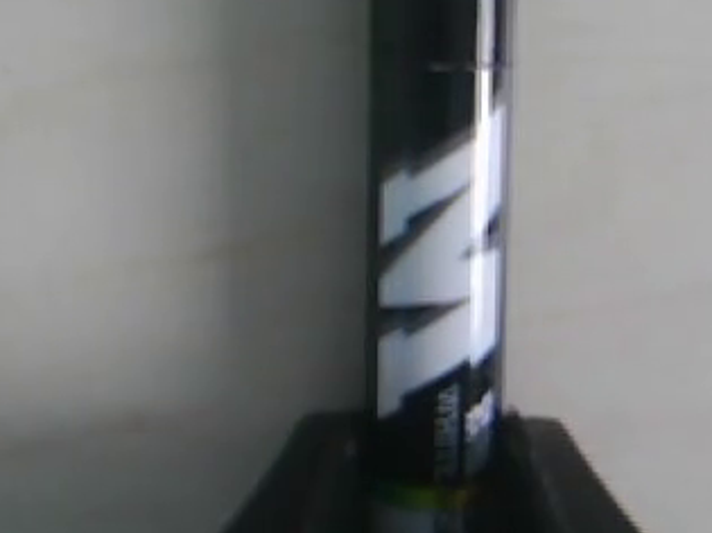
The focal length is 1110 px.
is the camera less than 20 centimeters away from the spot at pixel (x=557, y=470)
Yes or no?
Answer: yes
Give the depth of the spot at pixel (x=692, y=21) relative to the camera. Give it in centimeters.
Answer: ~11.9 centimeters
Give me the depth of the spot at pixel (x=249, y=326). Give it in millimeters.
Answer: ~121 millimeters
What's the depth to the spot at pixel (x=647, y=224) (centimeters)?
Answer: ~12.3 centimeters
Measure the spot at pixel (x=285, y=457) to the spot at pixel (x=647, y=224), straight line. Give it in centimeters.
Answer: ~4.8 centimeters
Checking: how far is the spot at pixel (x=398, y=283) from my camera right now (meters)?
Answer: ~0.106 meters
